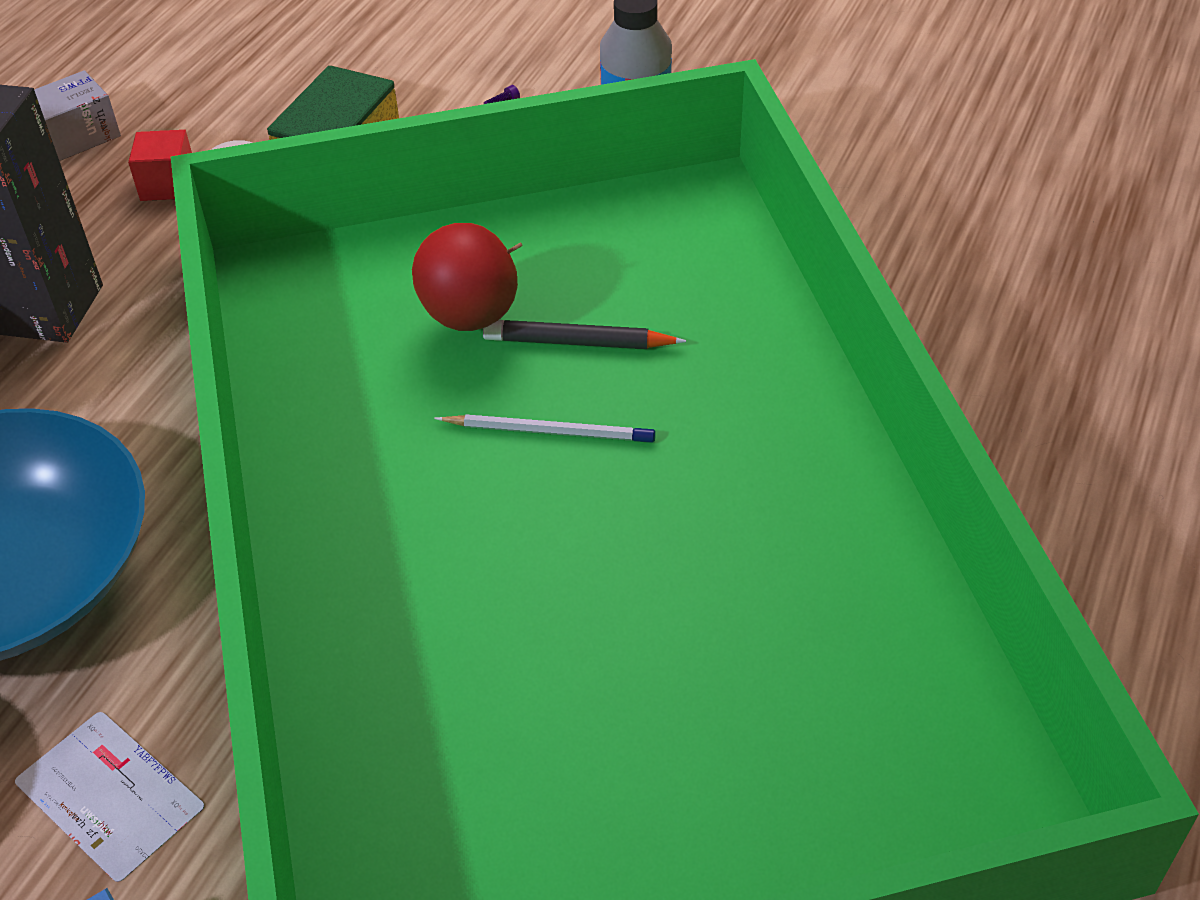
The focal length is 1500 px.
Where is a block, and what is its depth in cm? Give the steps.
Pixel: (156, 162)
Edge pixels: (158, 131), (162, 199)
Span in the image = √((162 − 158)² + (199 − 131)²) = 68 px
Actual span ≈ 4.7 cm
Depth = focal length × actual span ÷ span in the image = 1500 × 4.7 ÷ 68 = 103.7 cm
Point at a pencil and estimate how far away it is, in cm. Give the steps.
Pixel: (552, 427)
Edge pixels: (436, 418), (654, 436)
Span in the image = √((654 − 436)² + (436 − 418)²) = 219 px
Actual span ≈ 13.2 cm
Depth = focal length × actual span ÷ span in the image = 1500 × 13.2 ÷ 219 = 90.4 cm
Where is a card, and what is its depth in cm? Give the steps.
Pixel: (109, 795)
Edge pixels: (68, 835), (148, 753)
Span in the image = √((148 − 68)² + (835 − 753)²) = 115 px
Actual span ≈ 5.4 cm
Depth = focal length × actual span ÷ span in the image = 1500 × 5.4 ÷ 115 = 70.4 cm
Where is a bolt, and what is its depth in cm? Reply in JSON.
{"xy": [505, 95], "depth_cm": 112.8}
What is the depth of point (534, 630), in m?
0.803
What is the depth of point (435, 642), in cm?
80.0
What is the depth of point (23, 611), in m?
0.818
